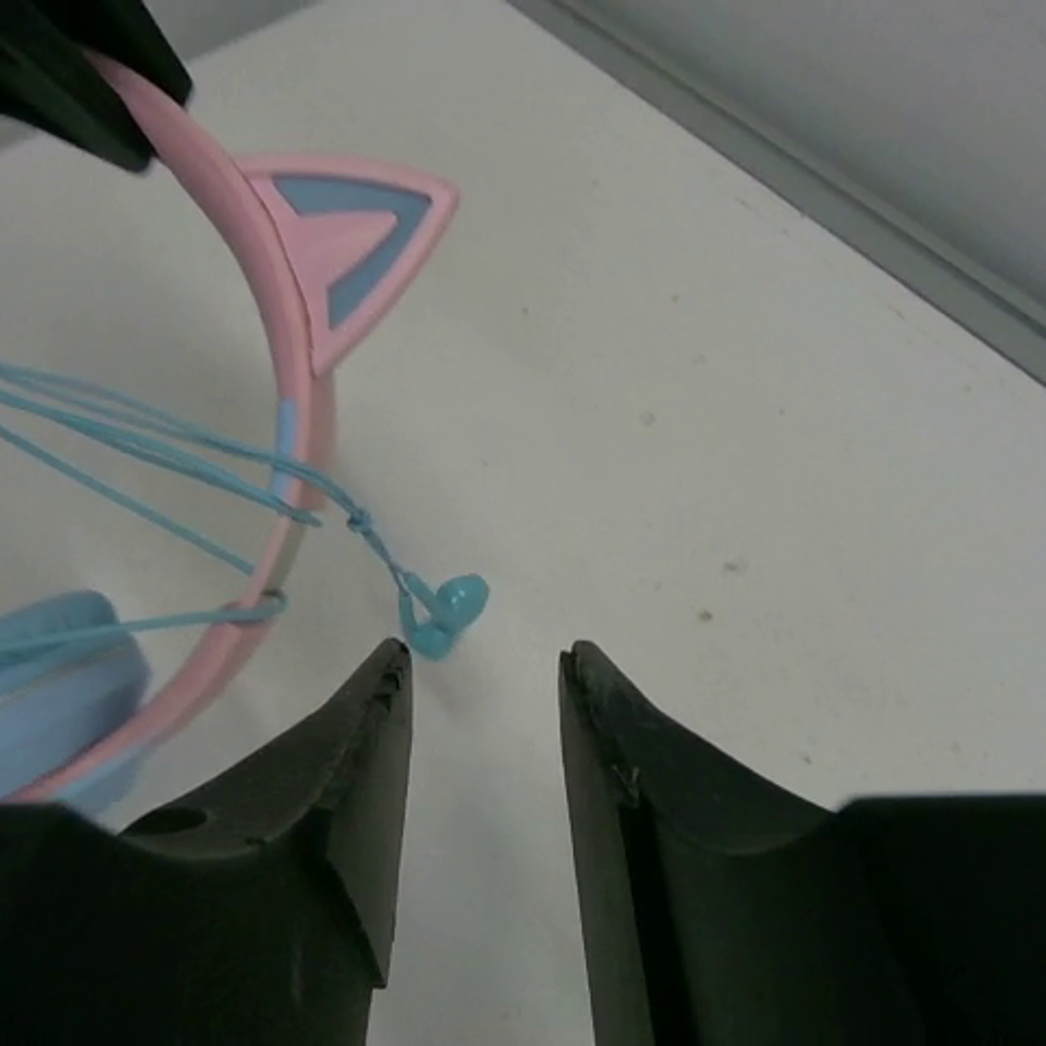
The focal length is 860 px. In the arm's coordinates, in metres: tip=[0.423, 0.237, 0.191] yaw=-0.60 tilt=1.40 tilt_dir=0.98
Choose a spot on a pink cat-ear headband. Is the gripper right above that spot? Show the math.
Pink cat-ear headband: at (327, 234)
Going straight down, the gripper lands at: (545, 875)
Error right in the image: about -0.035 m
Error up in the image: about 0.102 m
Image right, in the arm's axes = (cos(yaw), sin(yaw)) = (cos(-0.60), sin(-0.60)) = (0.825, -0.565)
Image up, in the arm's axes = (-sin(yaw), cos(yaw)) = (0.565, 0.825)
Move = error right * image right + error up * image up = -0.035 * (0.825, -0.565) + 0.102 * (0.565, 0.825) = (0.029, 0.104) m
New position = tip + move = (0.423, 0.237) + (0.029, 0.104) = (0.452, 0.341) m
Length of the move = sqrt(0.029^2 + 0.104^2) = 0.108 m
Lined up (within 0.02 m)? 0.108 >= 0.02, so no
